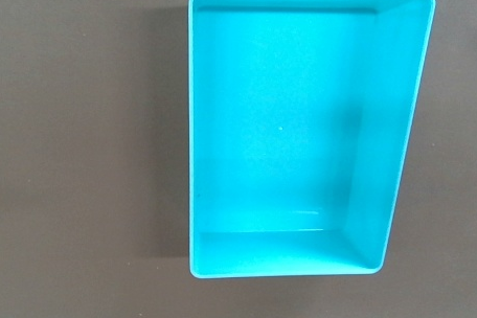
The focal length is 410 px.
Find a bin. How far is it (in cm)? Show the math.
Position in the image: (210, 131)
Endpoints: (189, 132), (409, 132)
Span in the image = 409 − 189 = 220 px
Physical span ≈ 26.0 cm
Distance from the camera = focal length × physical span / span in the image = 410 × 26.0 / 220 = 48.5 cm
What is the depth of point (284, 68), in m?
0.507
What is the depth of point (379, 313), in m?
0.654
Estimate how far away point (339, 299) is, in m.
0.640
